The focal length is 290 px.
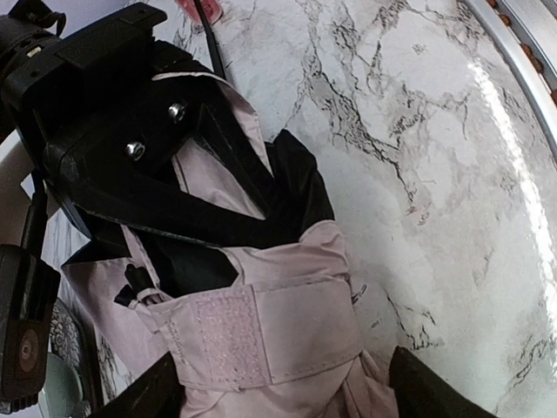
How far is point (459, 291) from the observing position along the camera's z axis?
0.324 ft

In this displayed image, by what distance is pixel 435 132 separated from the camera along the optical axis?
110mm

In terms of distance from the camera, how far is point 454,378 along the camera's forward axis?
0.306 ft

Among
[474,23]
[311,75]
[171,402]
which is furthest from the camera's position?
[311,75]

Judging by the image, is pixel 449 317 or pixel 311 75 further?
pixel 311 75

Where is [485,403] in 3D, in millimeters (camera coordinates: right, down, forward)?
(82, 77, 83)

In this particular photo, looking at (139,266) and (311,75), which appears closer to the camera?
(139,266)

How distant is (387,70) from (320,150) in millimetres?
53

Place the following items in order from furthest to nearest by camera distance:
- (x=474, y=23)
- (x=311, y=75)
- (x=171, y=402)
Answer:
(x=311, y=75)
(x=474, y=23)
(x=171, y=402)

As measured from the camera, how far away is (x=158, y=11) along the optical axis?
8.2cm

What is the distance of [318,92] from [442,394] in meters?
0.14

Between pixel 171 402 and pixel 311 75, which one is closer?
pixel 171 402

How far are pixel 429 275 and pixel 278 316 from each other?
6.3cm

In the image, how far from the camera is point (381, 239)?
120mm

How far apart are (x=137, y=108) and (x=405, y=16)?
135 millimetres

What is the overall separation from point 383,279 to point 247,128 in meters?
0.08

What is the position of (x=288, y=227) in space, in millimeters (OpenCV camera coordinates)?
(1, 4, 101)

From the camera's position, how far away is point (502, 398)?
8.0 cm

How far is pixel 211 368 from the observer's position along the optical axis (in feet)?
0.27

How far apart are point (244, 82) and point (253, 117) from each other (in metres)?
0.09

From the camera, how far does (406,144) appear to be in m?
0.12

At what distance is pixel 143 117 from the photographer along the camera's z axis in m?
0.08

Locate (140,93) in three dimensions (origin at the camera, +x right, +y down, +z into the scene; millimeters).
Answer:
(-47, -39, 82)
